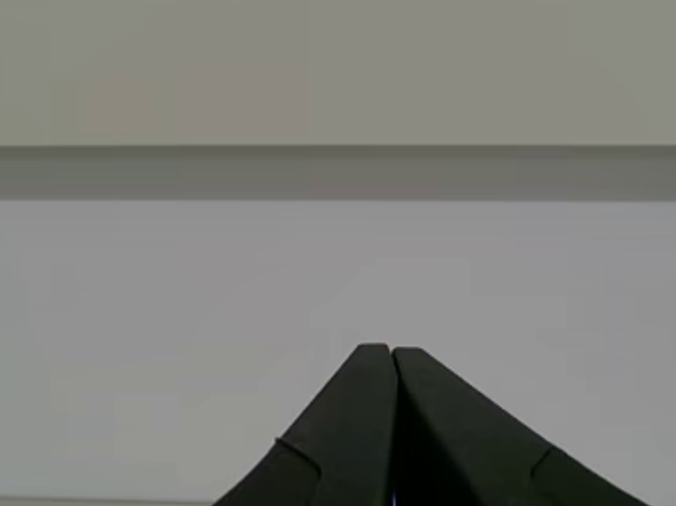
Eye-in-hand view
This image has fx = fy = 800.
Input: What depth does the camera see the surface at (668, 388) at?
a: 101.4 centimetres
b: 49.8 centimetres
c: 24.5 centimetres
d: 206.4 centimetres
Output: b
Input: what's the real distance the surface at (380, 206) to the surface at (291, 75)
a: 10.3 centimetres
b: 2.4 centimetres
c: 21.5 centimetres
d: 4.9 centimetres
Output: a
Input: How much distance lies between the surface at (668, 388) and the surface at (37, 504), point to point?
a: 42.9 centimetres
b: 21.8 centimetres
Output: a
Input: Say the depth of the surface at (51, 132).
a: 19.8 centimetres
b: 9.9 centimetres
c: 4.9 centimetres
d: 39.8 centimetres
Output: d
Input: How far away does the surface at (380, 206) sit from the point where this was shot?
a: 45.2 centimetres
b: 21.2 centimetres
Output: a
